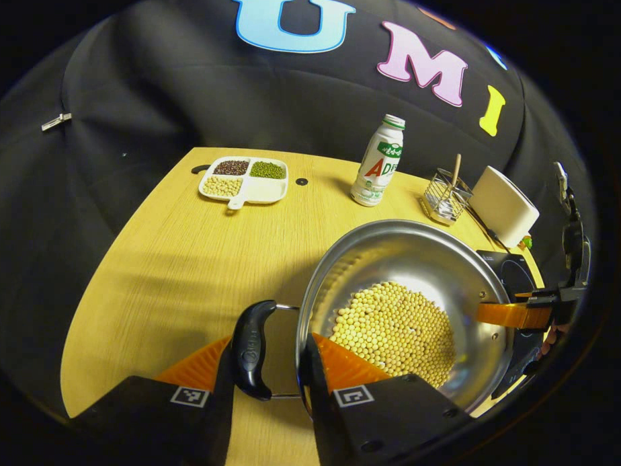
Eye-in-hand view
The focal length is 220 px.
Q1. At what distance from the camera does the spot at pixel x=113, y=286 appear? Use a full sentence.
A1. The spot at pixel x=113, y=286 has a depth from the camera of 17.4 cm.

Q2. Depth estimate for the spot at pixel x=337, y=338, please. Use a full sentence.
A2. From the viewpoint of this photo, the spot at pixel x=337, y=338 is 19.2 cm away.

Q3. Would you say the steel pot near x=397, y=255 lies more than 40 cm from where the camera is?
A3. No.

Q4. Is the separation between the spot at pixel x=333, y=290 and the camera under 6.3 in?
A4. No.

